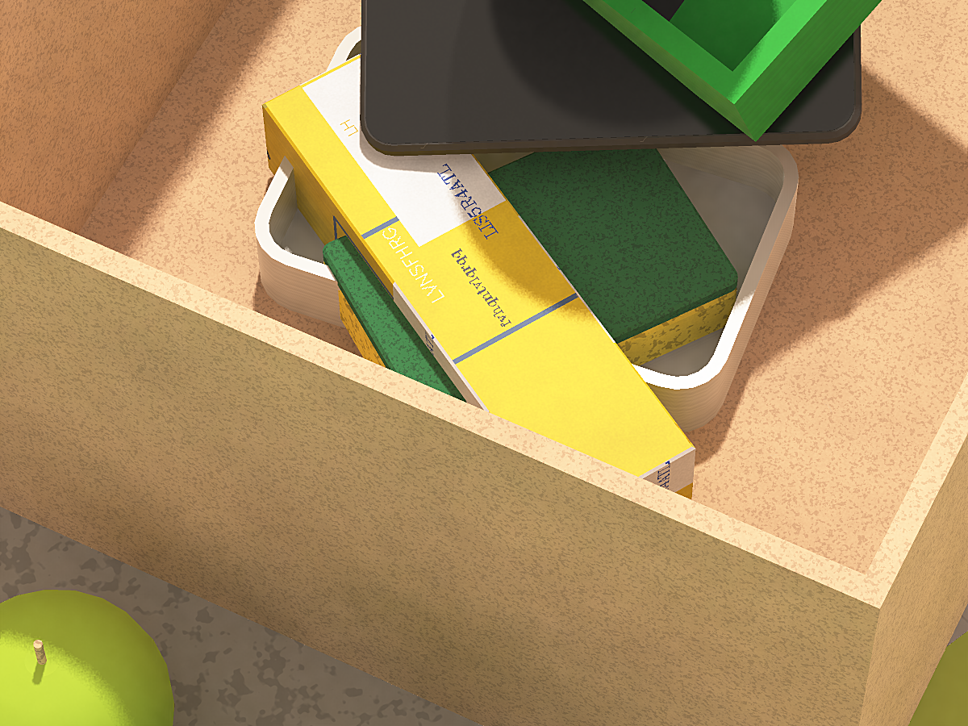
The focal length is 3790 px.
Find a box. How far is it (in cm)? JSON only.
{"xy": [473, 283], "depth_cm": 110.4}
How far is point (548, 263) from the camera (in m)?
1.107
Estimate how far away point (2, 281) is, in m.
0.989
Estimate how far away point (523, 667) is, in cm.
103.3
